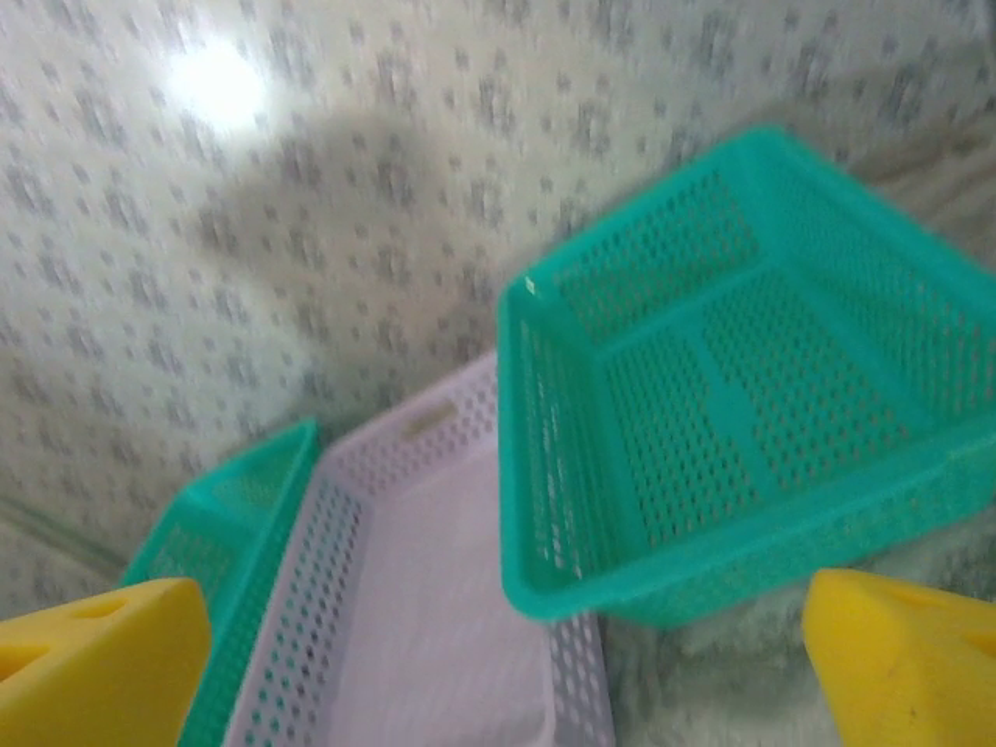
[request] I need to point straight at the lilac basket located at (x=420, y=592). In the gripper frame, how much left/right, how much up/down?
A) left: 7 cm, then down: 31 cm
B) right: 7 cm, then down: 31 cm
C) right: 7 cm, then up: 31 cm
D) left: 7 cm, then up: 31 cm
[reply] A)
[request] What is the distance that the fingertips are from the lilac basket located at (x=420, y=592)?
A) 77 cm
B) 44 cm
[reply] B)
